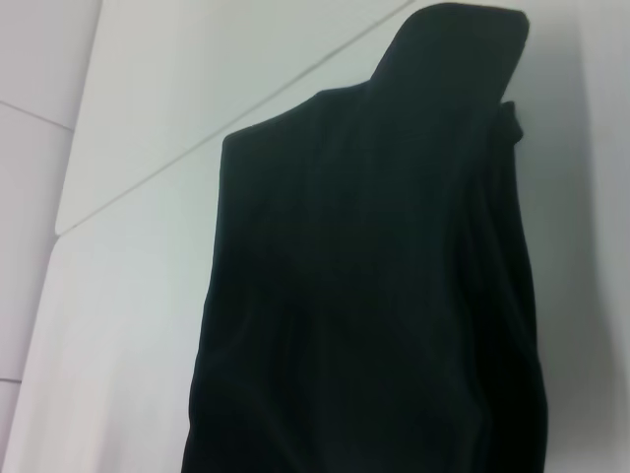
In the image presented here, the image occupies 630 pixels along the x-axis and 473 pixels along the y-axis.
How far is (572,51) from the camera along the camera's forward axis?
0.966ft

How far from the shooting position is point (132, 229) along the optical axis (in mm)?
675

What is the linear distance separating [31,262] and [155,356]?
447mm

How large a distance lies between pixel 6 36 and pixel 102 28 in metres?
0.155

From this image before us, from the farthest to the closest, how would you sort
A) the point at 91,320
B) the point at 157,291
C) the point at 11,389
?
the point at 11,389, the point at 91,320, the point at 157,291

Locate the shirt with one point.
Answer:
[374, 296]

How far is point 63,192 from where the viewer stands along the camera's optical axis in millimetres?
924

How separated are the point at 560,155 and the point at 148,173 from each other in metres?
0.507

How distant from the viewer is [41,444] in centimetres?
70.2

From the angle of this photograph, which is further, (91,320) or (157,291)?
(91,320)

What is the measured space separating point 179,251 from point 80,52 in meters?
0.628

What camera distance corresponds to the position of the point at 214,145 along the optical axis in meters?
0.572

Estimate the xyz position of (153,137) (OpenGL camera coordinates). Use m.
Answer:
(-0.197, 0.118, -0.703)

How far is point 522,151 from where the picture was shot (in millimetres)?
299

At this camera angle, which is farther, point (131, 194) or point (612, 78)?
point (131, 194)

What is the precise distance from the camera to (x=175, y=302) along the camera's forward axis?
54.2cm

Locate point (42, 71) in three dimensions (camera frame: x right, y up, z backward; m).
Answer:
(-0.447, 0.268, -0.968)

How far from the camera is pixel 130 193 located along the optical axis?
28.01 inches
